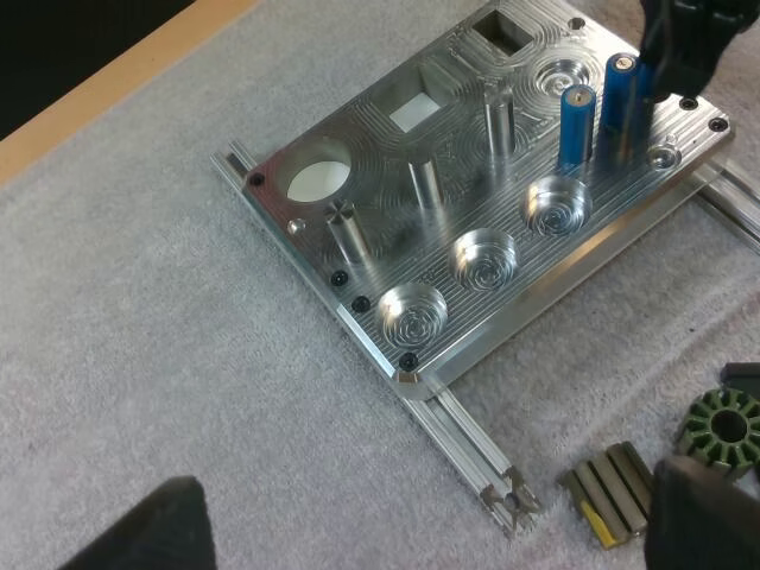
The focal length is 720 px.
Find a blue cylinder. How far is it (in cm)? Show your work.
Position in the image: (578, 97)
Opposite edges: (561, 124), (593, 125)
Span in the image = √((593 − 561)² + (125 − 124)²) = 32 px
Real span ≈ 1.8 cm
Depth = focal length × real span / span in the image = 720 × 1.8 / 32 = 40.5 cm
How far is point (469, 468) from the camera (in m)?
0.391
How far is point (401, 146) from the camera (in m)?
0.449
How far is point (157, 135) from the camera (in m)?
0.574
